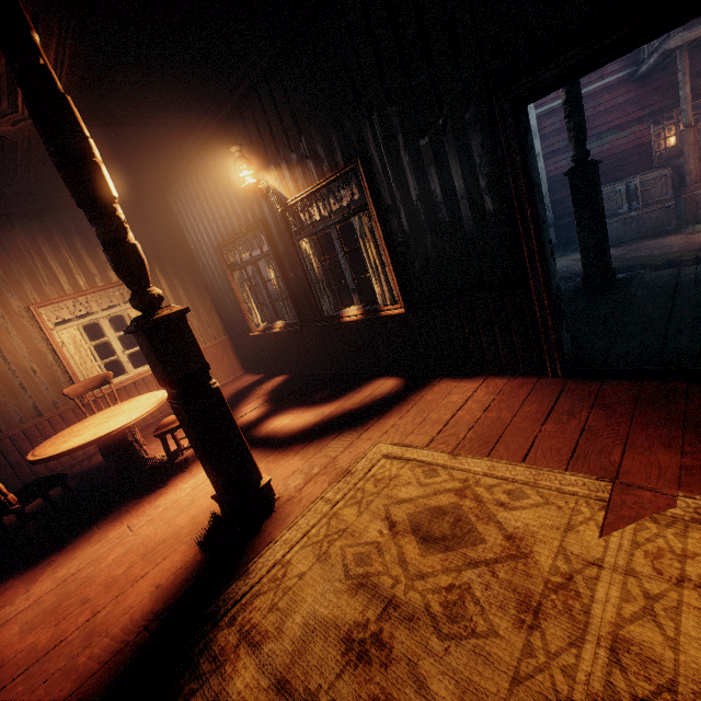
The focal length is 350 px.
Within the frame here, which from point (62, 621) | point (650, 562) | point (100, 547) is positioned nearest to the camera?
point (650, 562)

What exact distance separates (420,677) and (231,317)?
6.48 m

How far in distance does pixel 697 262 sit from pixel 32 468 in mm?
12821

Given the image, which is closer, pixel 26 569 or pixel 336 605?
pixel 336 605

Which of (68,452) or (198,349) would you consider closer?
(198,349)

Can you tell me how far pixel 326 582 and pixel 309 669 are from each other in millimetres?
411

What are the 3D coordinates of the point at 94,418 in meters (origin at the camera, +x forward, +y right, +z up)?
(4.19, -3.06, -0.82)

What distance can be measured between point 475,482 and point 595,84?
15759 mm

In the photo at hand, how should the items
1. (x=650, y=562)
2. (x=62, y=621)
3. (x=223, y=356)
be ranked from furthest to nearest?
1. (x=223, y=356)
2. (x=62, y=621)
3. (x=650, y=562)

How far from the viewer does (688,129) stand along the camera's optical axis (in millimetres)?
9555

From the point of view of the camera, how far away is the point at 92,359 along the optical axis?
573 cm

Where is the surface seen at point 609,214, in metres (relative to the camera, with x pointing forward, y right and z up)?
(11.02, 8.14, 4.29)

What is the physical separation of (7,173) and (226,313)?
3538 millimetres

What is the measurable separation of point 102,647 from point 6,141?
498 centimetres

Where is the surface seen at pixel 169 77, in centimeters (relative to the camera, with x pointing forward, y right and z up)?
(374, -194, 292)

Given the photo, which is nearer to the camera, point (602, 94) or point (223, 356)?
point (223, 356)

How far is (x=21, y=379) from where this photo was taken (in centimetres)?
517

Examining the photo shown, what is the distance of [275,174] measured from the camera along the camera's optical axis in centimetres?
450

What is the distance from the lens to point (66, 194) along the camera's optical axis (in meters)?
5.54

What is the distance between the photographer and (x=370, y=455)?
2.93m

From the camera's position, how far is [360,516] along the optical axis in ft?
7.54

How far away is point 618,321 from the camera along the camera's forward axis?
12.3ft

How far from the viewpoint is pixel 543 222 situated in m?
2.85
